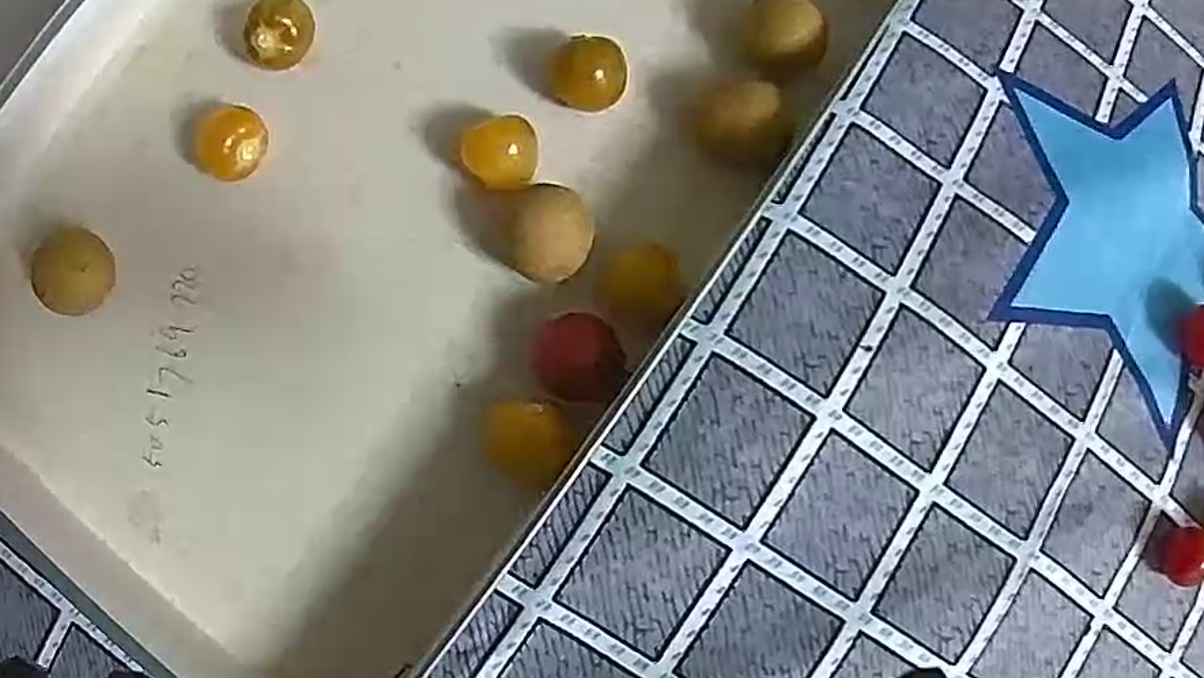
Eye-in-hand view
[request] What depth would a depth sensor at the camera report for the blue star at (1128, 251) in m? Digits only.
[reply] 0.22
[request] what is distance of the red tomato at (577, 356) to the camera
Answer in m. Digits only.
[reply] 0.21
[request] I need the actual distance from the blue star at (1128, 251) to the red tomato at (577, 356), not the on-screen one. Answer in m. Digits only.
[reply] 0.19
